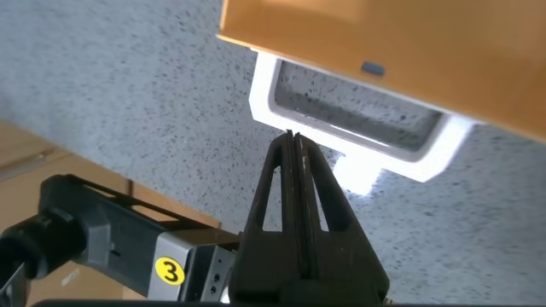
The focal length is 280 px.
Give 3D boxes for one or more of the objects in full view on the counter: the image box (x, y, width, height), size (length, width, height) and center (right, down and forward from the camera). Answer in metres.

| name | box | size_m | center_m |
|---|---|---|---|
| orange box white handle | [249, 51, 228, 131] | [0.151, 0.053, 0.036] | [0.058, -0.029, 0.211] |

